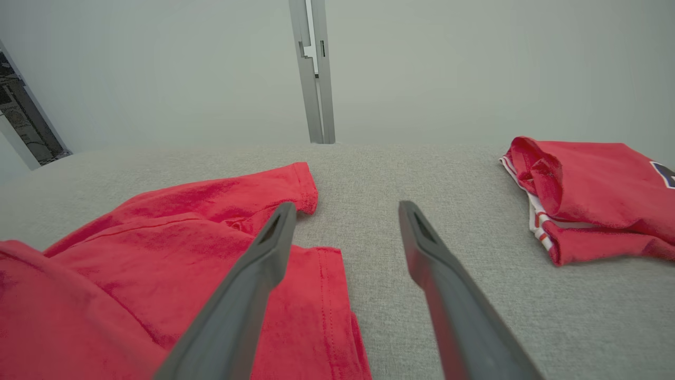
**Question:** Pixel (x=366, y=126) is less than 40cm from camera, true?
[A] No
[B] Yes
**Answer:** A

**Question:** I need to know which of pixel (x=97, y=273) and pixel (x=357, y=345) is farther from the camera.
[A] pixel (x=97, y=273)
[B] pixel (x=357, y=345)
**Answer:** A

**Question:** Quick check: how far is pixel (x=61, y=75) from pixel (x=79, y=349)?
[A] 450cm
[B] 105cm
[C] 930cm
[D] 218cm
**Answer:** B

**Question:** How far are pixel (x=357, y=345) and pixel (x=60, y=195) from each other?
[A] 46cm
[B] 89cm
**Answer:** A

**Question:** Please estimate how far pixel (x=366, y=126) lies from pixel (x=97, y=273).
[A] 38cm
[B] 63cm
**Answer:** B

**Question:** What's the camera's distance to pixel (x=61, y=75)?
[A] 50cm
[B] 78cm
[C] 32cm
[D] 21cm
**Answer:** B

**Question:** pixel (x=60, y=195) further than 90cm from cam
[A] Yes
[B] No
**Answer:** B

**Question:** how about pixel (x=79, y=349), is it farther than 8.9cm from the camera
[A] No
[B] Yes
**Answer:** B

